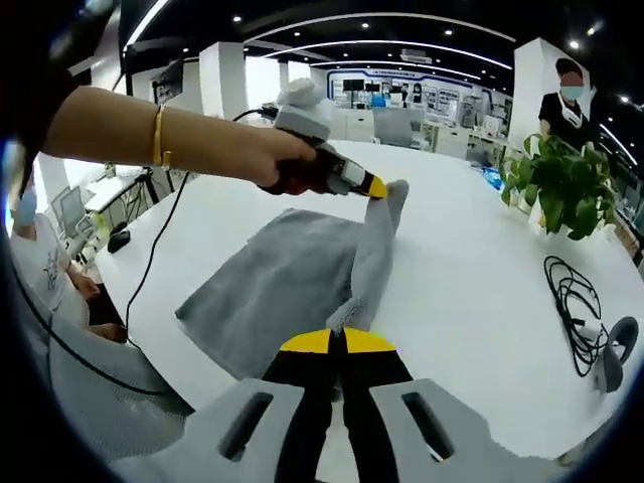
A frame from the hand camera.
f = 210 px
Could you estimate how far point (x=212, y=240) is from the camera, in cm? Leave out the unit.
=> 40.6
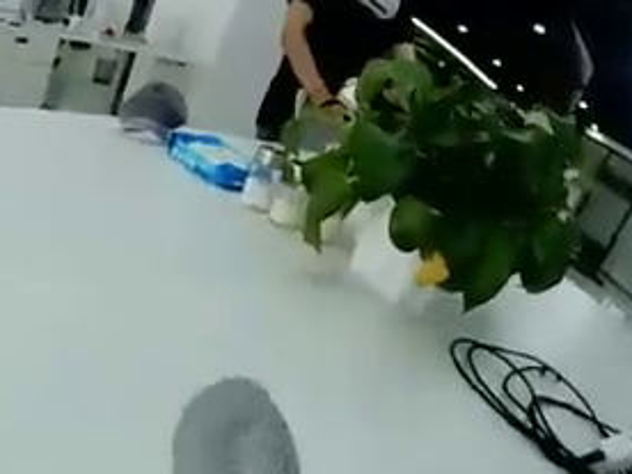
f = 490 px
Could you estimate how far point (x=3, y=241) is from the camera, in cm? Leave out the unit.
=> 34.4
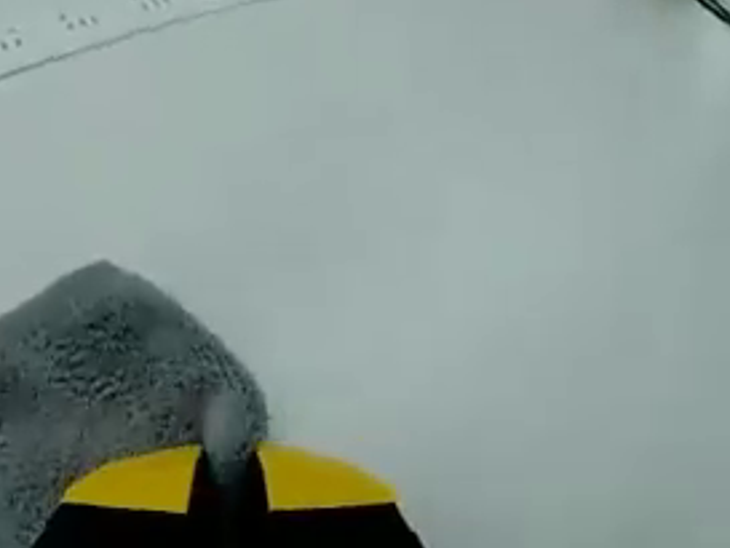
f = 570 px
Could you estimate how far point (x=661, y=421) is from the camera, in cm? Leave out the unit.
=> 15.9
